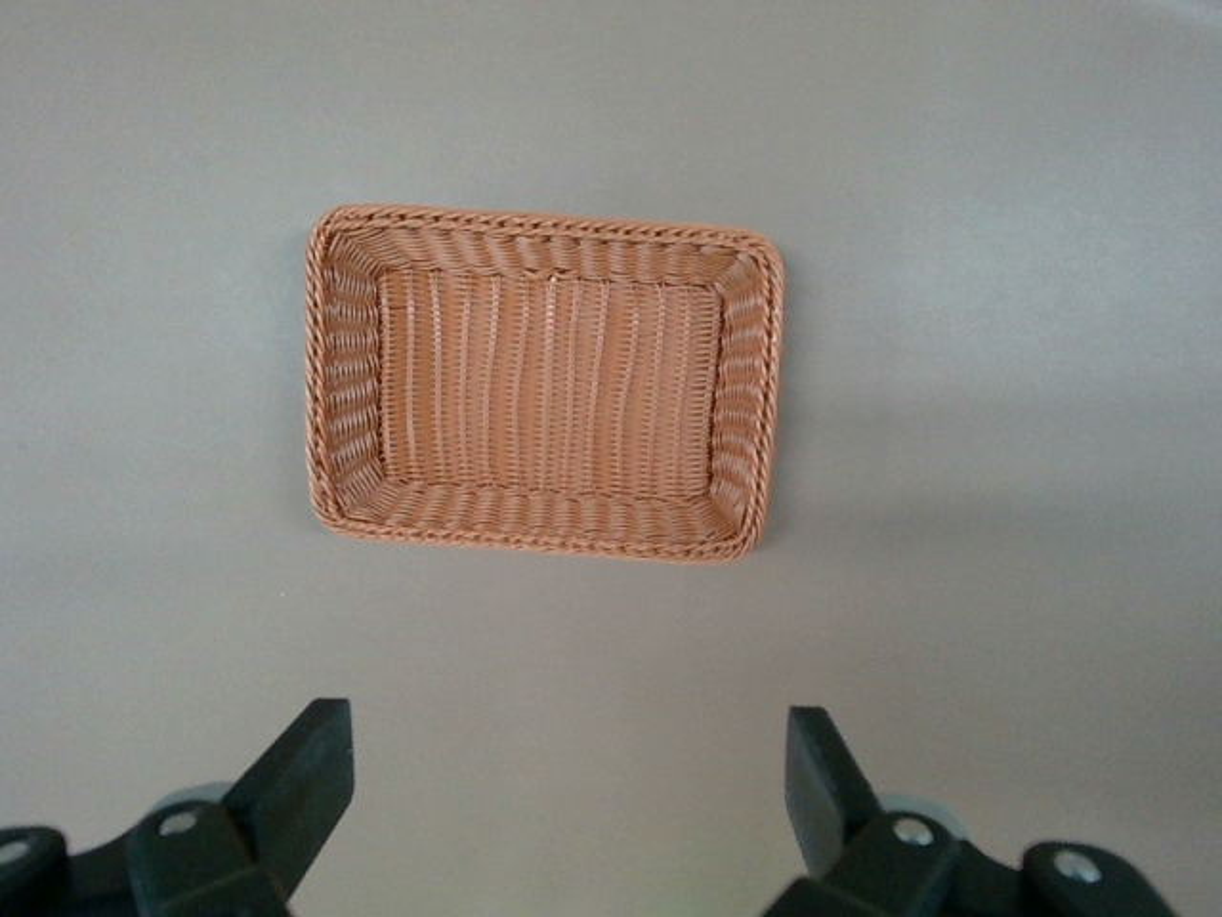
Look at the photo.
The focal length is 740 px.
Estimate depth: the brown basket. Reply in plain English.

In this image, the depth of the brown basket is roughly 598 millimetres.

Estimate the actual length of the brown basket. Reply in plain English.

In real life, the brown basket is about 345 millimetres long.

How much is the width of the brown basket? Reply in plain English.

From the image, the width of the brown basket is estimated at 241 millimetres.

